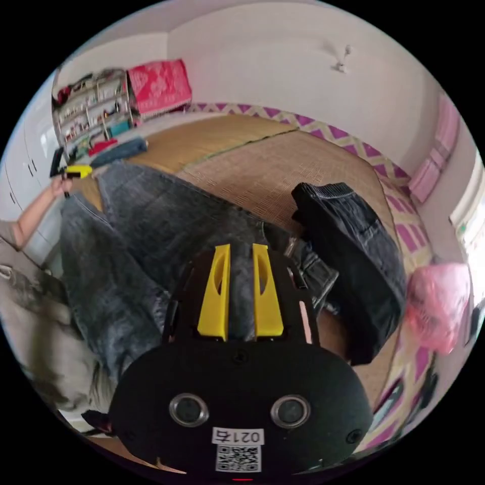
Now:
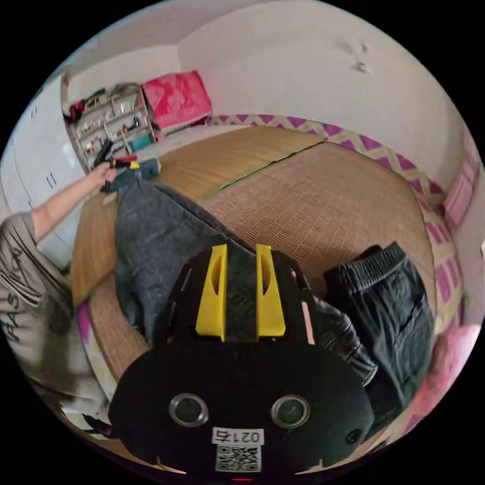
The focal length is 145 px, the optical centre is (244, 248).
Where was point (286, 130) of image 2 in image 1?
[262, 119]
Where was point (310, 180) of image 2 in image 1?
[280, 155]
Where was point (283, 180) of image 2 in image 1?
[257, 153]
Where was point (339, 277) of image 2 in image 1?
[300, 193]
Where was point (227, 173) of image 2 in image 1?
[209, 147]
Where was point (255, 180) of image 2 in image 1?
[234, 153]
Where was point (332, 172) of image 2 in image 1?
[299, 151]
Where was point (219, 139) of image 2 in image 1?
[199, 123]
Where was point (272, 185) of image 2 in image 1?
[248, 156]
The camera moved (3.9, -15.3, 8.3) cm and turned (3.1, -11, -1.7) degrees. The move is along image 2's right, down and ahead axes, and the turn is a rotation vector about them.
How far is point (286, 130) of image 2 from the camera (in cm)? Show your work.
In image 1: (262, 119)
Lens distortion: too large to triangulate
Depth ≈ 117.8 cm
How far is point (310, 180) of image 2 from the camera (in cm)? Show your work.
In image 1: (280, 155)
Lens distortion: too large to triangulate
Depth ≈ 55.9 cm
